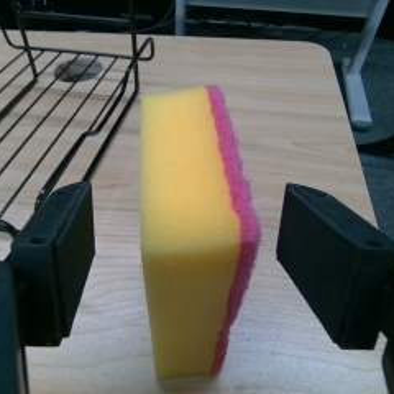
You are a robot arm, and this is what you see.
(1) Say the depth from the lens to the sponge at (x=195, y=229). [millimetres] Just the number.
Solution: 87
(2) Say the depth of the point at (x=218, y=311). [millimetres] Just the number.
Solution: 110
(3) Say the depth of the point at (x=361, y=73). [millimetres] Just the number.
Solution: 1648
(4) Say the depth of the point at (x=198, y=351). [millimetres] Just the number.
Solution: 138
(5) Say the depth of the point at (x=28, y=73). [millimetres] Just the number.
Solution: 347
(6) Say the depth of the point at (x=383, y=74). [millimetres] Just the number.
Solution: 1644
